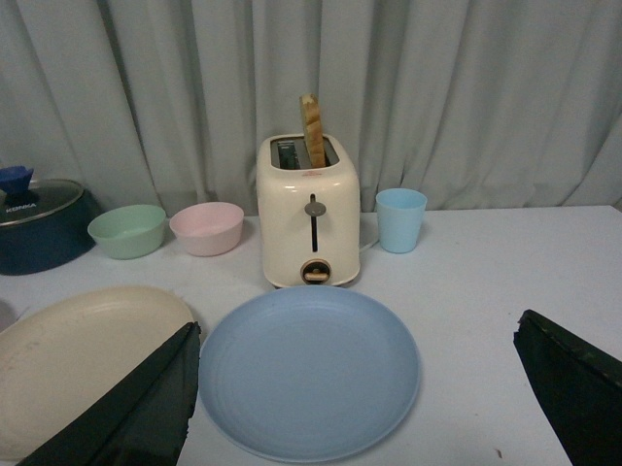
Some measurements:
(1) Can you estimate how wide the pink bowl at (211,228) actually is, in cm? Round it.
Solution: Approx. 11 centimeters
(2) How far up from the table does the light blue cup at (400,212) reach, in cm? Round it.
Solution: Approx. 9 centimeters
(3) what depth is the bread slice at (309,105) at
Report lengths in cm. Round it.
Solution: Approx. 49 centimeters
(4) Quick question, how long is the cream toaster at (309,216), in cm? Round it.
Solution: Approx. 18 centimeters
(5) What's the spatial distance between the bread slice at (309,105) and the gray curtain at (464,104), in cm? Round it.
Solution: Approx. 28 centimeters
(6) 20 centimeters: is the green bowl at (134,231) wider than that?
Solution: No
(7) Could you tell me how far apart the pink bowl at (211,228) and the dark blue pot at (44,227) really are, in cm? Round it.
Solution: Approx. 25 centimeters
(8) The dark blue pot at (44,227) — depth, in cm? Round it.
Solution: Approx. 57 centimeters
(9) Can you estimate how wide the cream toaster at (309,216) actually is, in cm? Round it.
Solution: Approx. 13 centimeters
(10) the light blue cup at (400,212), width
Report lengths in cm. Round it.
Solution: Approx. 7 centimeters
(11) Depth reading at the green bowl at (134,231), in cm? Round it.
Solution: Approx. 69 centimeters
